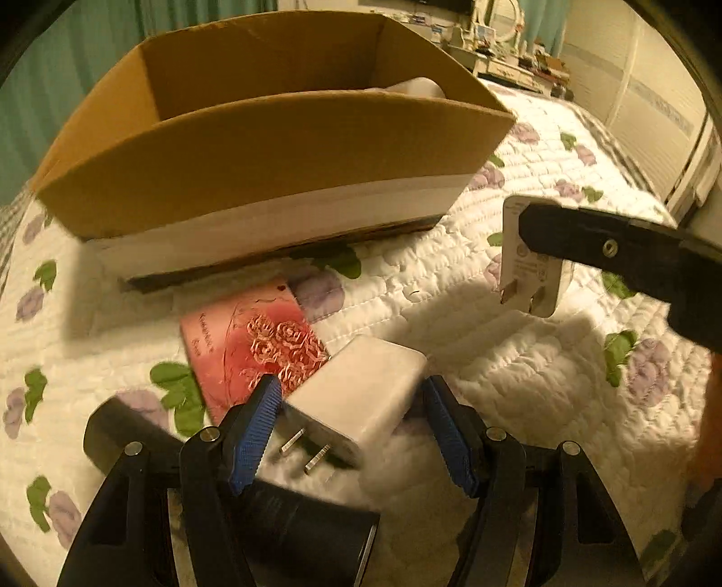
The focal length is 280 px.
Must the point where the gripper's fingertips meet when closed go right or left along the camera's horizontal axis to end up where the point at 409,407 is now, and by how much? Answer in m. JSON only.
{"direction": "right", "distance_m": 0.025}

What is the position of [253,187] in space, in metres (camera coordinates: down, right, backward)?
(-0.046, -0.037, -0.095)

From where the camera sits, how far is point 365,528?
0.229 feet

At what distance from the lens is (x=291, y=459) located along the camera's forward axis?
0.096 meters

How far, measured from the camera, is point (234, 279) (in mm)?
153

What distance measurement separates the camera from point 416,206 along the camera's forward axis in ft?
0.484

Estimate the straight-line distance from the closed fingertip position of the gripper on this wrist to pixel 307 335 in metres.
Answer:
0.031

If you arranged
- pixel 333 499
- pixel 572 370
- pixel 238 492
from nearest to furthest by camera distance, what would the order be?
1. pixel 238 492
2. pixel 333 499
3. pixel 572 370

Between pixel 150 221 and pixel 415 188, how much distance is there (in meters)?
0.124

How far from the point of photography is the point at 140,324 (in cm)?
13.1

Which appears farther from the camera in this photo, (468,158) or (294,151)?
(468,158)

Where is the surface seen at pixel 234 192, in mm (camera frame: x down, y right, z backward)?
(-45, -44, -93)

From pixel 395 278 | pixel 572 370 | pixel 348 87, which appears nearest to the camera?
pixel 572 370

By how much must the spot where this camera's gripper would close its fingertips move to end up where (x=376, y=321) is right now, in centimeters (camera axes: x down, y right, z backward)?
(-2.8, 1.4, -1.5)

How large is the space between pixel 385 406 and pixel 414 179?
0.337 ft

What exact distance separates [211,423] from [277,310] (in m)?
0.067

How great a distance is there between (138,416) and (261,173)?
0.128 metres

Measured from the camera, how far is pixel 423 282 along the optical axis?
156mm

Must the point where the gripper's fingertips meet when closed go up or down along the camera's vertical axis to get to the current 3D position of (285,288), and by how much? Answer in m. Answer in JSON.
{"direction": "up", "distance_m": 0.046}

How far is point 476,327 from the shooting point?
0.137 metres

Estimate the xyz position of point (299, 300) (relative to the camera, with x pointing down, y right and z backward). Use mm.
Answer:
(-4, -28, -151)

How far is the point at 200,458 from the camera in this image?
62 millimetres

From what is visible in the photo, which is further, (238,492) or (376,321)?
(376,321)

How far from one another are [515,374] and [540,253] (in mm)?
63

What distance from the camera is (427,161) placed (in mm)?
111

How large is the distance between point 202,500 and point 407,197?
152mm

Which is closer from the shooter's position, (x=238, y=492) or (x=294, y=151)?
(x=238, y=492)
